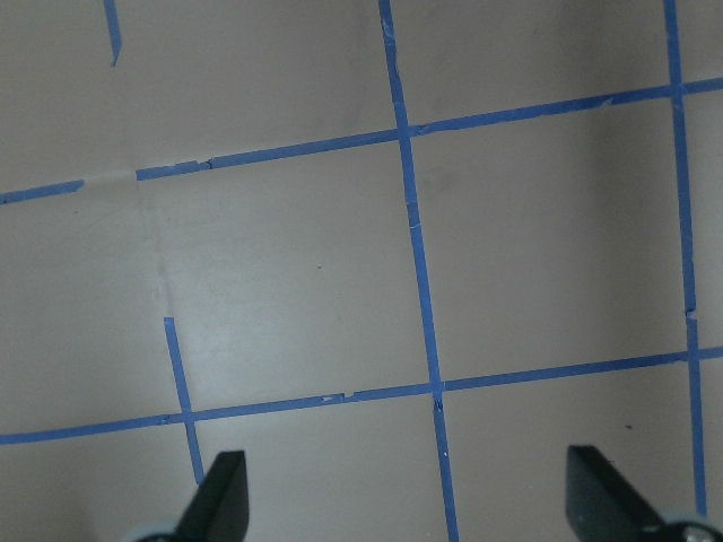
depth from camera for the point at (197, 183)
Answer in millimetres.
486
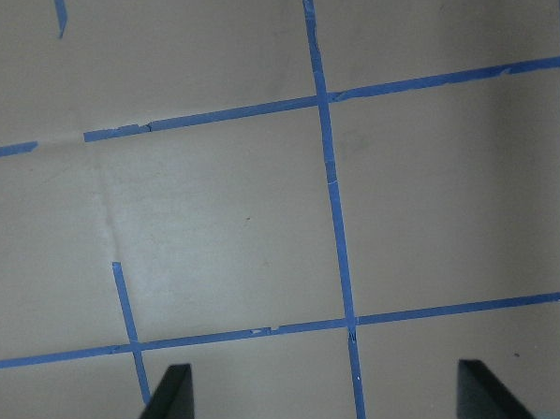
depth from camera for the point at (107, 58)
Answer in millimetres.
443
